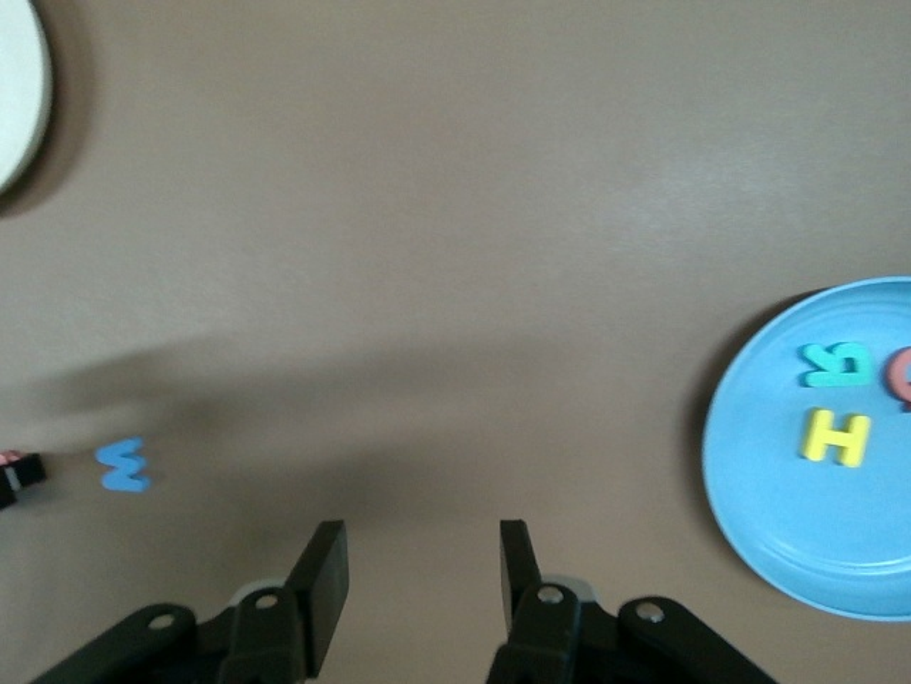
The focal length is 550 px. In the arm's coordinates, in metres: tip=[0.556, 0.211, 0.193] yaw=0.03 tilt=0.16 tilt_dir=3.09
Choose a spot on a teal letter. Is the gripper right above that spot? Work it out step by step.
Teal letter: pixel (829, 365)
Going straight down, the gripper lands at: (487, 404)
Gap right in the picture ≈ 0.202 m
Gap up in the picture ≈ 0.027 m
Picture right, in the arm's axes = (cos(yaw), sin(yaw)) = (cos(0.03), sin(0.03)) = (1.000, 0.030)
Picture up, in the arm's axes = (-sin(yaw), cos(yaw)) = (-0.030, 1.000)
Move = gap right × picture right + gap up × picture up = 0.202 × (1.000, 0.030) + 0.027 × (-0.030, 1.000) = (0.201, 0.033) m
Target = tip + move = (0.556, 0.211) + (0.201, 0.033) = (0.757, 0.244) m
Length of the move = √(0.201² + 0.033²) = 0.204 m
Lined up (within 0.02 m)? 0.204 ≥ 0.02, so no
